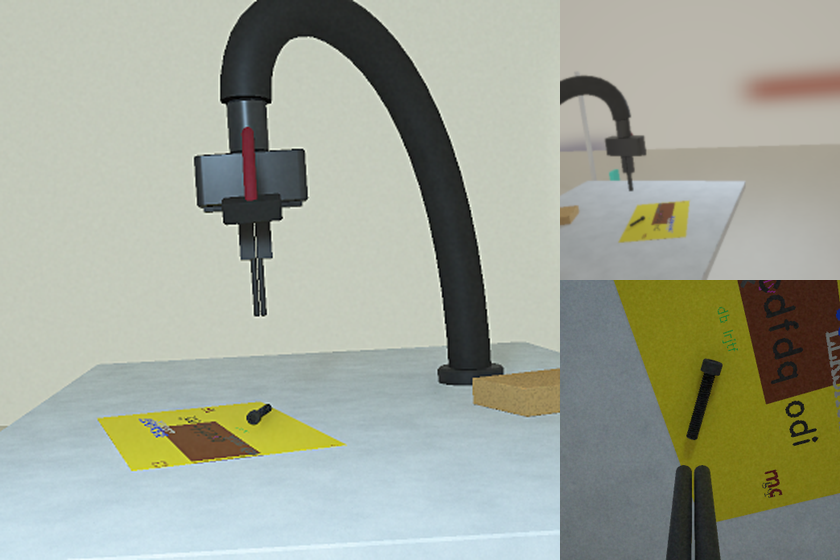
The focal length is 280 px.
Give me the depth of the bolt seen at (703, 396). About 21.8 cm.
Is the camera more than 9 cm away from point (755, 326)? Yes.
which is nearer, point (719, 492) or point (585, 377) Point (585, 377).
What distance is there between point (825, 291) and the bolt seen at (703, 396)? About 11.5 cm.
